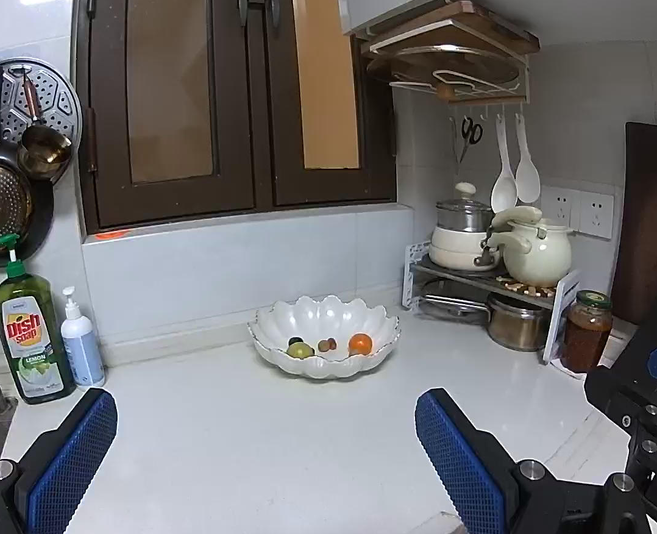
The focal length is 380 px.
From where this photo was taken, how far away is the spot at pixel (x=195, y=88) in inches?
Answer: Roughly 27.1 inches from the viewpoint.
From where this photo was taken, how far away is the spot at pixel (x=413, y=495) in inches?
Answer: Roughly 14.6 inches from the viewpoint.
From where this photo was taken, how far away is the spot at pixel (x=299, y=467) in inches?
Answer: Roughly 16.5 inches from the viewpoint.
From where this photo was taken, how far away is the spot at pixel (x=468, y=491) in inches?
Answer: Roughly 3.0 inches from the viewpoint.
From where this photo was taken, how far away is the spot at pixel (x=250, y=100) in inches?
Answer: Roughly 29.4 inches from the viewpoint.
